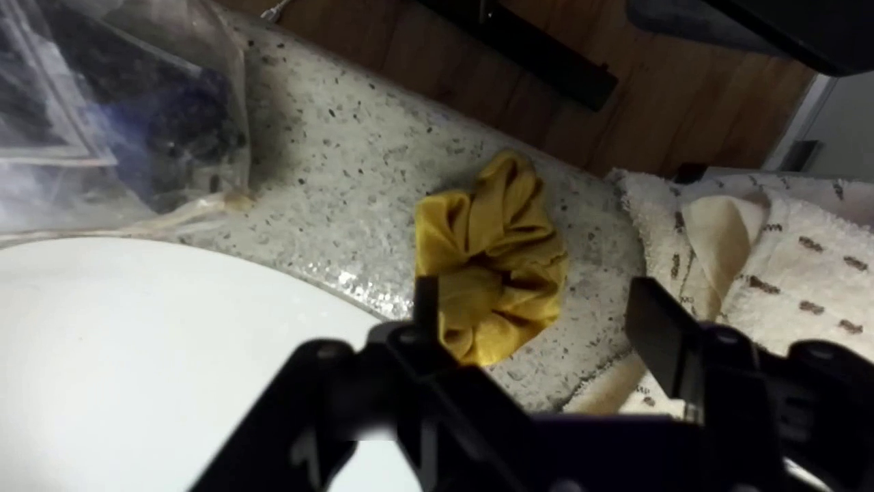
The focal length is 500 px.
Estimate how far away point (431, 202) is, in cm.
18.6
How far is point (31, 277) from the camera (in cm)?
25.1
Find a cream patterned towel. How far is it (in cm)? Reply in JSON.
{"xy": [756, 240], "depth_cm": 18.2}
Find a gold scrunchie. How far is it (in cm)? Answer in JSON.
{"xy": [489, 244], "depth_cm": 18.9}
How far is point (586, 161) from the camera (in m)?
1.02
